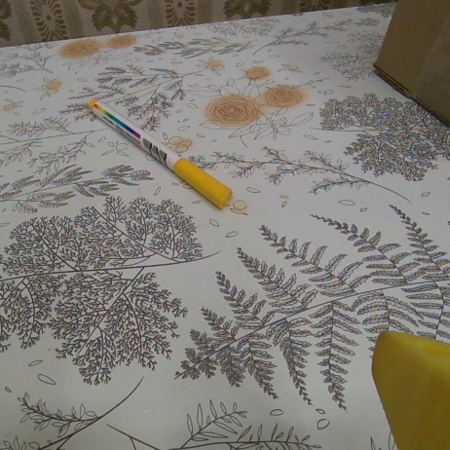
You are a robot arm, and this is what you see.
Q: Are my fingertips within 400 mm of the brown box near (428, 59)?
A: Yes.
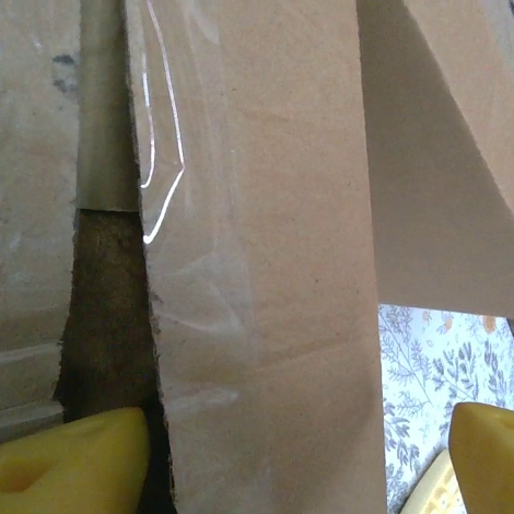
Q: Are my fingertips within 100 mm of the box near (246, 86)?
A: Yes.
